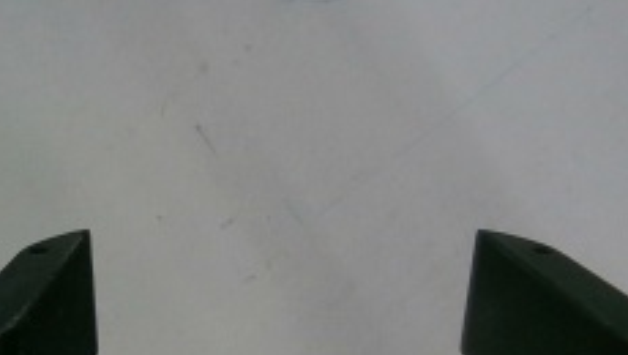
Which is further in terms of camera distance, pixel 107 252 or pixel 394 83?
pixel 394 83

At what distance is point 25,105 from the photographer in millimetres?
253

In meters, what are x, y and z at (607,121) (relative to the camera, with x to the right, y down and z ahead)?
(0.134, -0.025, 0.301)

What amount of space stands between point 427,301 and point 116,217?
148mm

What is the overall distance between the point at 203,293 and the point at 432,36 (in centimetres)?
15.7

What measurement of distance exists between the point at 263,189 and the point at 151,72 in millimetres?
73

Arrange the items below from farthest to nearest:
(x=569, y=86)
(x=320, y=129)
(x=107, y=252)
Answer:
(x=569, y=86) > (x=320, y=129) > (x=107, y=252)

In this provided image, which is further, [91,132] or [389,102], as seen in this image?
[389,102]

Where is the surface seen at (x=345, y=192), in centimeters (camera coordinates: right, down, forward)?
(1.3, 0.7, 27.6)

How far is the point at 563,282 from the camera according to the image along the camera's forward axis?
0.09 m

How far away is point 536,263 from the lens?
0.303ft

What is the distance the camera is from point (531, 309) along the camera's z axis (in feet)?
0.29

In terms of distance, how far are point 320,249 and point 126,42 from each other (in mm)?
128

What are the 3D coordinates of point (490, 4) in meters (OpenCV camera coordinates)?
(0.079, -0.078, 0.295)

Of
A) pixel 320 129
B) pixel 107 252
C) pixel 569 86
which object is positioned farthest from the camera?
pixel 569 86

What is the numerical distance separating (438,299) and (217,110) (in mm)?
133

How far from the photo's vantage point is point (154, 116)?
0.26m

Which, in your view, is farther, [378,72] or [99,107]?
[378,72]

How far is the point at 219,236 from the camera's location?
0.27m

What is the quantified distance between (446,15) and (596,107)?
0.08 m

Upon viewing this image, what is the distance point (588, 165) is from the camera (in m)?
0.30

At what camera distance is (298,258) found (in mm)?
270

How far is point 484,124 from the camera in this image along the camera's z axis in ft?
0.95
